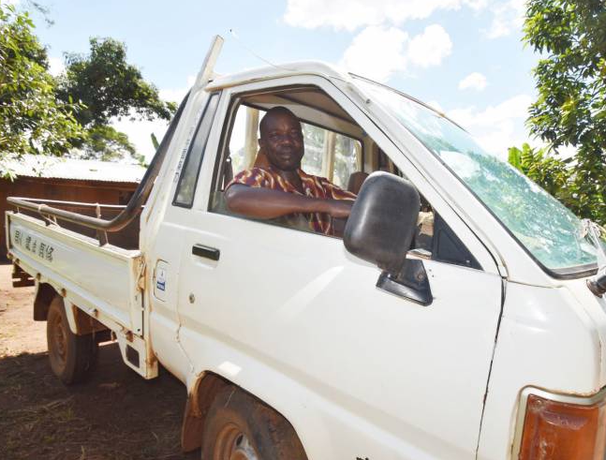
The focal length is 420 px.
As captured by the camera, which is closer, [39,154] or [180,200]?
[180,200]

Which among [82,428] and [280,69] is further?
[82,428]

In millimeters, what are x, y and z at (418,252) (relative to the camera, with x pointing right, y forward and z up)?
(397, 1451, -78)

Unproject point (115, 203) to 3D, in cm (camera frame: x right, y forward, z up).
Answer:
(-722, 1581, 101)

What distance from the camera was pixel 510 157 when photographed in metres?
9.33

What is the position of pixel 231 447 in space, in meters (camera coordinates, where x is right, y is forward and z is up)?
(-0.35, 1.99, -1.05)

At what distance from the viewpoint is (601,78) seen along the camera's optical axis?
650 cm

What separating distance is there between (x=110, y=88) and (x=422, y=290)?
2701cm

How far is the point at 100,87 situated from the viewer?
2399cm

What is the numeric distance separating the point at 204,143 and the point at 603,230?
2.23m

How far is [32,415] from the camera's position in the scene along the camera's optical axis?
11.4ft

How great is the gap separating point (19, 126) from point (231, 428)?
27.8 ft

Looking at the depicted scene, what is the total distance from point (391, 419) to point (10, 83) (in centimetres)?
904

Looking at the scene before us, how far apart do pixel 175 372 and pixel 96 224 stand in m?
1.21

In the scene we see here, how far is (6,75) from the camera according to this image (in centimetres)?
753

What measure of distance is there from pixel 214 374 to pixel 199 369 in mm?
85

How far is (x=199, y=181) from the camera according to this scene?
2.25 metres

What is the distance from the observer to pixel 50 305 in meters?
4.24

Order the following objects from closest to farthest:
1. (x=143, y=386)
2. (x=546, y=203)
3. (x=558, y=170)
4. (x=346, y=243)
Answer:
(x=346, y=243) < (x=546, y=203) < (x=143, y=386) < (x=558, y=170)

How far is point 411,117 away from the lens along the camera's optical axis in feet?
5.91

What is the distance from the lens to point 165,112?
1041 inches

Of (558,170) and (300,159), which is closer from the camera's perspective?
(300,159)

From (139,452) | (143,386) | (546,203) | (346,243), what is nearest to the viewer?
(346,243)
